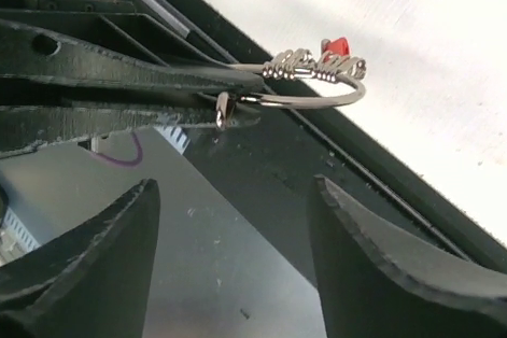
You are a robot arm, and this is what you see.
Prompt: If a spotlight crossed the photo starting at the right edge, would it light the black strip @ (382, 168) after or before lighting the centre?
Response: before

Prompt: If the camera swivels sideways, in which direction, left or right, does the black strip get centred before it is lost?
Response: right

